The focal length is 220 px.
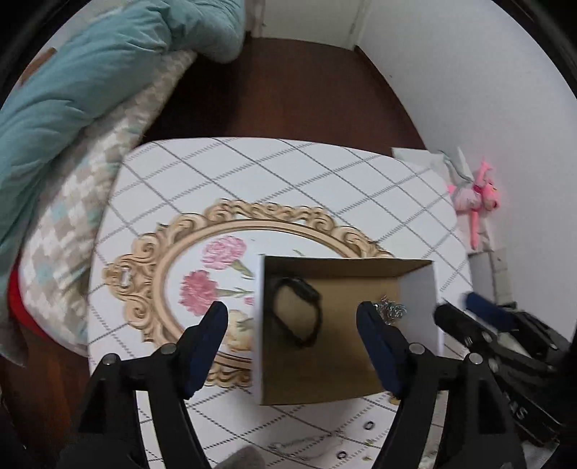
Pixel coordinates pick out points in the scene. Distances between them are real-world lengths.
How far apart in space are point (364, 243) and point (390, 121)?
118.9 centimetres

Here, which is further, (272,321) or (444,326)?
(272,321)

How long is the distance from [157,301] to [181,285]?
0.034m

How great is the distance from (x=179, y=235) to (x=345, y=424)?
294 millimetres

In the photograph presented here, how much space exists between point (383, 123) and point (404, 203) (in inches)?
40.73

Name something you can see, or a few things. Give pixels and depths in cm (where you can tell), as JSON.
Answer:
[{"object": "silver chain", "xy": [391, 310]}, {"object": "open white cardboard box", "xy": [420, 299], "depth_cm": 20.6}, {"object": "black smartwatch", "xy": [298, 312], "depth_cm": 22.4}, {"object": "teal duvet", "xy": [90, 90]}, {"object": "patterned table", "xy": [289, 173], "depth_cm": 27.9}]

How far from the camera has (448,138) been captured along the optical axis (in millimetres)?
730

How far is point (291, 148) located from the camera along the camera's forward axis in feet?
0.964

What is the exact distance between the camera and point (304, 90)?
102.6 centimetres

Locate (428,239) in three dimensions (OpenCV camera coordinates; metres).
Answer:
(0.206, -0.009, 0.284)

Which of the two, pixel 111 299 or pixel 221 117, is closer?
pixel 111 299

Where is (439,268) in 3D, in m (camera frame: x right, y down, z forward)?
(0.220, 0.035, 0.272)

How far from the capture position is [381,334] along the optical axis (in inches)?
3.34

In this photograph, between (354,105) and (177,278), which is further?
(354,105)

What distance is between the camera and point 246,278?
0.230m

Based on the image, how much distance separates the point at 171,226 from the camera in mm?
233

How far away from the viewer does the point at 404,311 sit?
0.757ft

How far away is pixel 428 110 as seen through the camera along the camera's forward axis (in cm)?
81.8
